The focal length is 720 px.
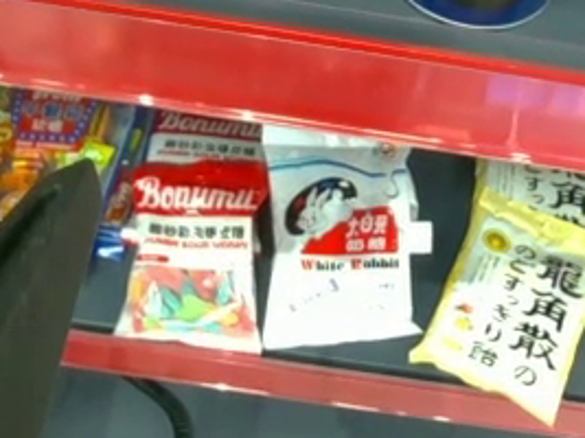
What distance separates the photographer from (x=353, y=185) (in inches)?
26.36

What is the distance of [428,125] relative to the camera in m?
0.284

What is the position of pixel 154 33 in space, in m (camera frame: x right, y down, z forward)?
(-0.052, -0.070, 0.277)

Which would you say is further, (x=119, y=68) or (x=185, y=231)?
(x=185, y=231)

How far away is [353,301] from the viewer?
2.121 ft

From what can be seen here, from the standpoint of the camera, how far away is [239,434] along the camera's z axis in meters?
0.966

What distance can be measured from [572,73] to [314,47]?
0.322 ft

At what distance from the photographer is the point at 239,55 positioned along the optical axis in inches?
10.91

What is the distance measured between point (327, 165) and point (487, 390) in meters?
0.247

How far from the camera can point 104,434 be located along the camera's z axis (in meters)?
0.972

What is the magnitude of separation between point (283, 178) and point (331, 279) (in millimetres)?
103

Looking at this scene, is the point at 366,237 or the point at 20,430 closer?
the point at 20,430

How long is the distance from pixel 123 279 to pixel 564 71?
0.482 metres

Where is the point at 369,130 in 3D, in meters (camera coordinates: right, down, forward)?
(0.031, -0.035, 0.289)

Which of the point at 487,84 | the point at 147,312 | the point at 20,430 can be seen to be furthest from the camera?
the point at 147,312

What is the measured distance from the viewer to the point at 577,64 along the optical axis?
0.268 m

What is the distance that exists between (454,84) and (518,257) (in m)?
0.437

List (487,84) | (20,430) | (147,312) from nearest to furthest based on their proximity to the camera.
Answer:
(20,430) < (487,84) < (147,312)

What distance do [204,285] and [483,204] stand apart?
0.278m

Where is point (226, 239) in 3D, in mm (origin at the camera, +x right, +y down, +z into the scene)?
(-57, 19, 651)

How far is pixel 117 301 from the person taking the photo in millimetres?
656

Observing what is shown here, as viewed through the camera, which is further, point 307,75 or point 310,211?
point 310,211

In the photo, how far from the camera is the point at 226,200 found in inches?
26.05
